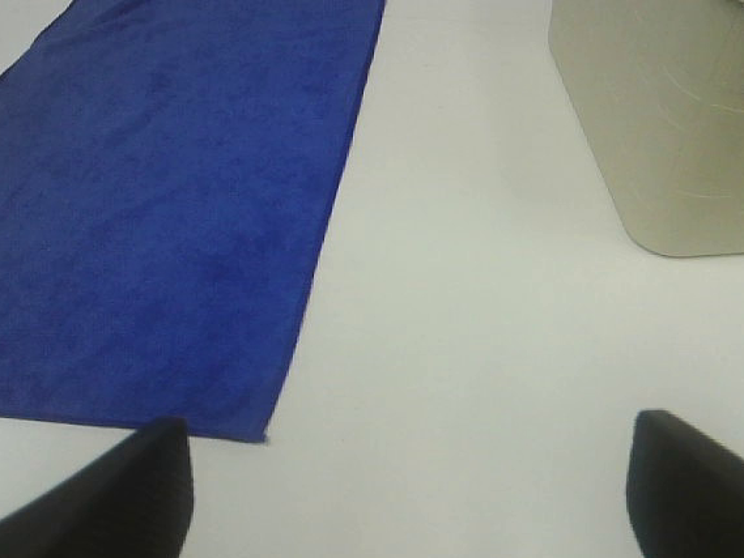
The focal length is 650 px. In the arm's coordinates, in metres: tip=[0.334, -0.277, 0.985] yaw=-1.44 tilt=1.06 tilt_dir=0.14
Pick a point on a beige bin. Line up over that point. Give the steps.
Beige bin: at (694, 132)
Going straight down, the gripper lands: below the picture
Offset right in the picture: about 0.168 m
Offset up in the picture: about 0.256 m
Picture right, in the arm's axes = (cos(yaw), sin(yaw)) = (cos(-1.44), sin(-1.44)) = (0.130, -0.991)
Picture up, in the arm's axes = (-sin(yaw), cos(yaw)) = (0.991, 0.130)
Move = offset right * picture right + offset up * picture up = 0.168 * (0.130, -0.991) + 0.256 * (0.991, 0.130) = (0.276, -0.133) m
Goal = tip + move = (0.334, -0.277) + (0.276, -0.133) = (0.610, -0.410) m
Distance to move = sqrt(0.276^2 + (-0.133)^2) = 0.306 m
Lined up before moving (within 0.02 m)? 0.306 >= 0.02, so no
